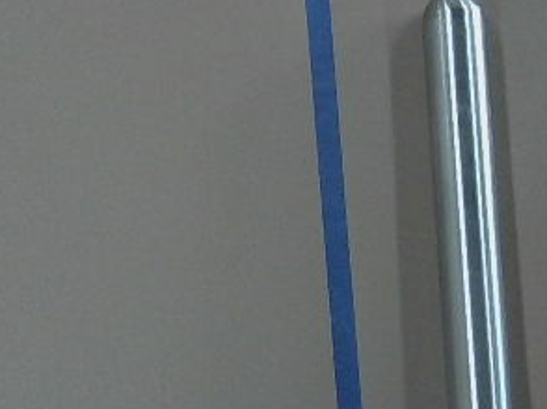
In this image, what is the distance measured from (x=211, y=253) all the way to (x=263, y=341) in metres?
0.04

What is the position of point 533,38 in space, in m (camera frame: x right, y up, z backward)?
(0.108, 0.069, -0.352)

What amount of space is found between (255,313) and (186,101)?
0.09 meters

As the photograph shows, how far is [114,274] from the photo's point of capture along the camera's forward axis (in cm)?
34.9

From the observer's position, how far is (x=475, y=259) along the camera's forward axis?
343 millimetres

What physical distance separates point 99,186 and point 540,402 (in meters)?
0.20

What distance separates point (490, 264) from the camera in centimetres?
34.4

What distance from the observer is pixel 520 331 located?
0.36 meters

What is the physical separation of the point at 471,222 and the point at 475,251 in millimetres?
12

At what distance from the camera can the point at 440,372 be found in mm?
361

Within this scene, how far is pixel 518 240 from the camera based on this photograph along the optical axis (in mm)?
359

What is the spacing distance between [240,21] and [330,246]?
9.8cm

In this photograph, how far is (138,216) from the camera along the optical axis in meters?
0.35

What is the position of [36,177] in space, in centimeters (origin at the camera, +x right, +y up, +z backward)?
(-9.3, 1.1, -34.3)

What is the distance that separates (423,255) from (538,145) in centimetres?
6.6

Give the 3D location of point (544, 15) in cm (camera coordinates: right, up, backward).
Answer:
(11.3, 7.8, -35.1)

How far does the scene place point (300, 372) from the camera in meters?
0.36

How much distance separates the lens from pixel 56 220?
0.34m
